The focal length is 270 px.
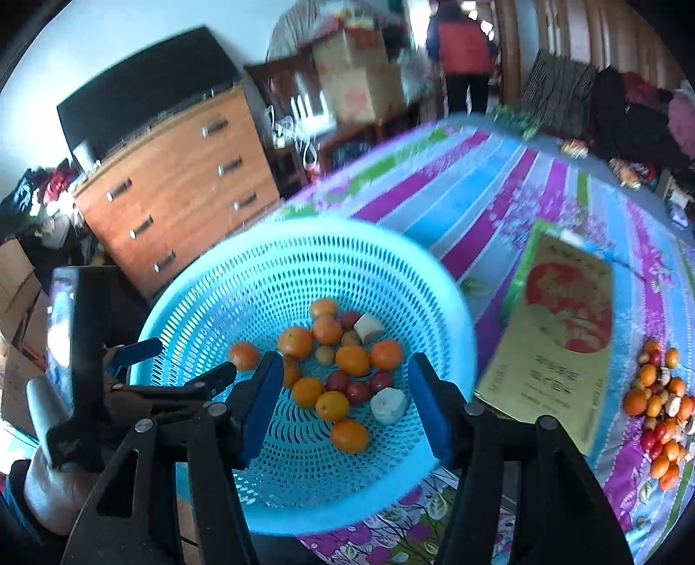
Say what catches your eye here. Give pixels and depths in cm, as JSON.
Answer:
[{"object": "yellow box", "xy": [560, 343], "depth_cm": 17.4}, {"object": "striped worktop", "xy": [478, 196], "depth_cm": 51.1}]

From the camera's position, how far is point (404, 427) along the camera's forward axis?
0.758ft

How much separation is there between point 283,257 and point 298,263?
0.022 meters

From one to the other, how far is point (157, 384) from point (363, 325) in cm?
25.5

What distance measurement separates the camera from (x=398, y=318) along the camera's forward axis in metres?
0.327

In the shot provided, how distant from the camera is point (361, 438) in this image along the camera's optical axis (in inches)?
9.06

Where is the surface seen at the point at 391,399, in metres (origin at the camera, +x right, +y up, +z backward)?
(0.044, -0.110, -0.250)

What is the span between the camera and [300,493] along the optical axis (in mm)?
193

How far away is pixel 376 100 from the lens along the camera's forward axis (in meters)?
1.228

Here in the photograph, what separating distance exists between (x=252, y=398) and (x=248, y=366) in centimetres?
25.0

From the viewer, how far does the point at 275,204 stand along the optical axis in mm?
1178

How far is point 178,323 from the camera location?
286 mm

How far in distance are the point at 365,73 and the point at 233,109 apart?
756 mm

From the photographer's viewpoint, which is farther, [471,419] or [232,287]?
[232,287]

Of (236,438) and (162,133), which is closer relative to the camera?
(236,438)

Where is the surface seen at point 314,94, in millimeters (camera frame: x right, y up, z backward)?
(-193, 1160, -1274)

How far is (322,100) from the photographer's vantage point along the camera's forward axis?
1.150m

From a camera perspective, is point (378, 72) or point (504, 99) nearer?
point (378, 72)
